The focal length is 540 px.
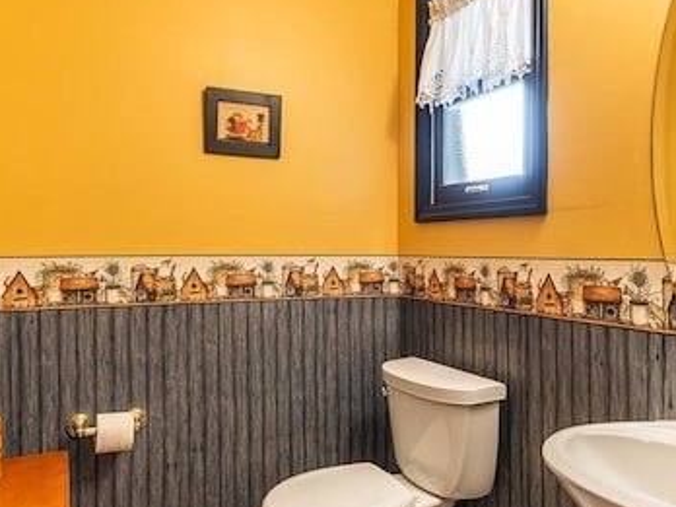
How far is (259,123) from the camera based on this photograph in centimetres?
196

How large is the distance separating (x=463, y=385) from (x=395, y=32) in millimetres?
1427

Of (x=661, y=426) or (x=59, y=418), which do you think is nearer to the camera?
(x=661, y=426)

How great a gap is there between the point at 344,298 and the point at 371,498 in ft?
2.50

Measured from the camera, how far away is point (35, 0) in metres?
1.64

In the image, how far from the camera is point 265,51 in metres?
1.97

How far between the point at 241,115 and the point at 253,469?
128 cm

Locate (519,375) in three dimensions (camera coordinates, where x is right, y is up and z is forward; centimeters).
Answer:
(54, -36, 169)

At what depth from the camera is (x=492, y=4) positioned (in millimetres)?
1734

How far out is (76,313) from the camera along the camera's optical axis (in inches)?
67.7

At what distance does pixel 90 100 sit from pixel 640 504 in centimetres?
177

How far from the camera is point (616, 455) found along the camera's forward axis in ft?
4.04

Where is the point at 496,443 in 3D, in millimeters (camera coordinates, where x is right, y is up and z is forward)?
(473, -574, 1703)

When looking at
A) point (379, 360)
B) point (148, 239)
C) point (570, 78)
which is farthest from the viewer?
point (379, 360)

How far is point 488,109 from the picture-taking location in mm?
1842

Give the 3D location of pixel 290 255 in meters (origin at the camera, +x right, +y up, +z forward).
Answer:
(-0.19, -0.01, 2.05)

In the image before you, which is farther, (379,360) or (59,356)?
(379,360)

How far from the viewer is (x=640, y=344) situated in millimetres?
1365

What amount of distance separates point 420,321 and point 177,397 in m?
0.93

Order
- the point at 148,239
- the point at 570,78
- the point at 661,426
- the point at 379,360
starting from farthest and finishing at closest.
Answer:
1. the point at 379,360
2. the point at 148,239
3. the point at 570,78
4. the point at 661,426

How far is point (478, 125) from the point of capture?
1889 mm

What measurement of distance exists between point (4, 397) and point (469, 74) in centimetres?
180

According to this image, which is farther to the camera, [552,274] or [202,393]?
[202,393]
